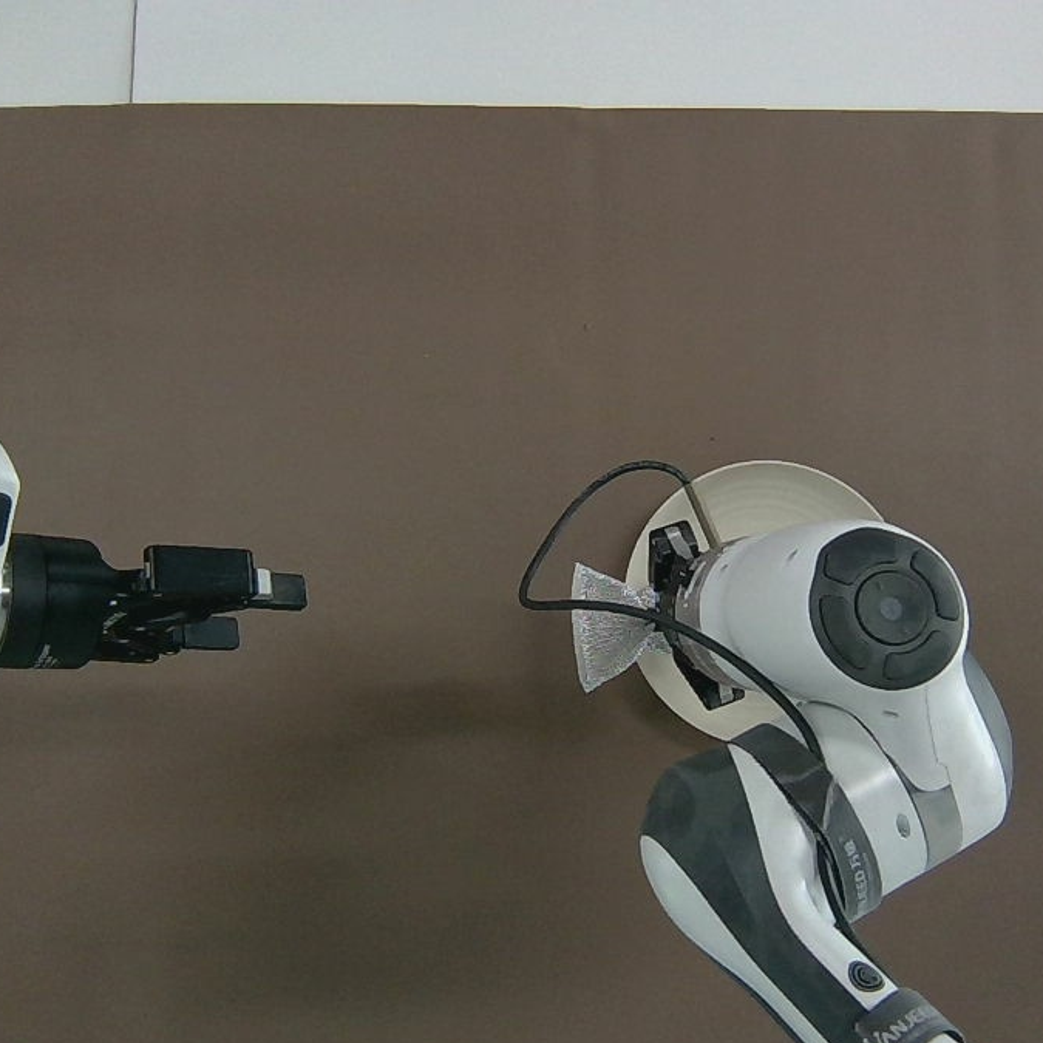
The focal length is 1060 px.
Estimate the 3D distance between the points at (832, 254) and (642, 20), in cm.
26.3
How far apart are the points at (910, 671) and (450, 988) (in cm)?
52.3
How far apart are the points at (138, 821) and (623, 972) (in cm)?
39.7
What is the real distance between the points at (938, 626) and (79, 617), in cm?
43.8
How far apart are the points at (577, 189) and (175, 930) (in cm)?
68.1
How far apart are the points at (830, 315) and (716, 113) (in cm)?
19.8
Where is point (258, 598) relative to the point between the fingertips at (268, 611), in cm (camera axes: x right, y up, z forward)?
1.1, 1.0, -5.7
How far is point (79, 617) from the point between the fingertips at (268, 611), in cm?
13.3
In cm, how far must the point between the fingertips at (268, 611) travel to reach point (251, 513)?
20.8
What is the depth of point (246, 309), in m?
0.884
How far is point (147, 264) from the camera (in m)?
0.883
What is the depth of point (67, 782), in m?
0.835
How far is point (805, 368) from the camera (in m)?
0.876
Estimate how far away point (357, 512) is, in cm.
86.3
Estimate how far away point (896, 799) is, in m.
0.479
